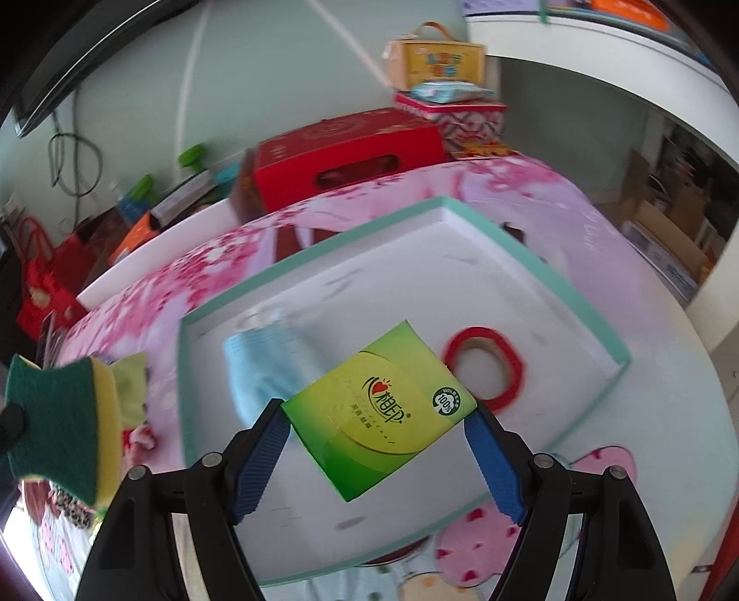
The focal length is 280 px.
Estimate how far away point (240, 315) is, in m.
0.249
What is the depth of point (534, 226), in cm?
25.3
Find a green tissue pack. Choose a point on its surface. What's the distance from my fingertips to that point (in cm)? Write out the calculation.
Where the fingertips would meet: at (376, 404), depth ≈ 12.9 cm
Green tissue pack: at (386, 403), depth ≈ 10.3 cm
Forward = object depth − fingertip depth = 10.3 − 12.9 = -2.6 cm
Right of the fingertips ≈ 0.3 cm
Down from the fingertips ≈ -0.8 cm
Total distance = √(forward² + right² + down²) = √((-2.6)² + 0.3² + (-0.8)²) = 2.7 cm
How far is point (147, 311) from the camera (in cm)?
29.0
